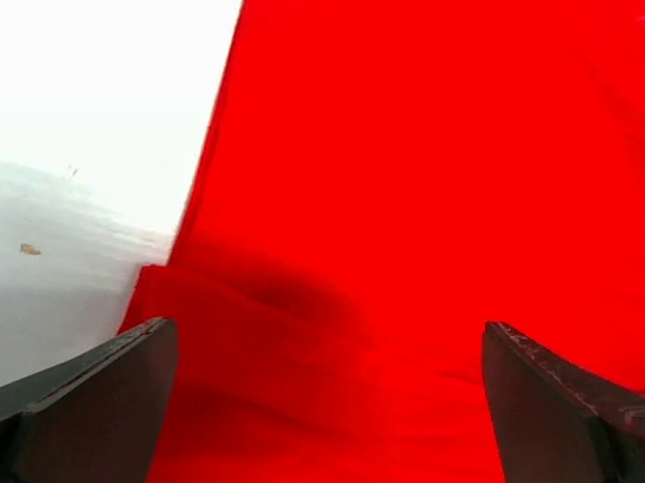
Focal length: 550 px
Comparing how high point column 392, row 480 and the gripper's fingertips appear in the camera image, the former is lower.
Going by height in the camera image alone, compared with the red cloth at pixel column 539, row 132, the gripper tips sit lower.
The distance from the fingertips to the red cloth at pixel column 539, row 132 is 0.15 m.
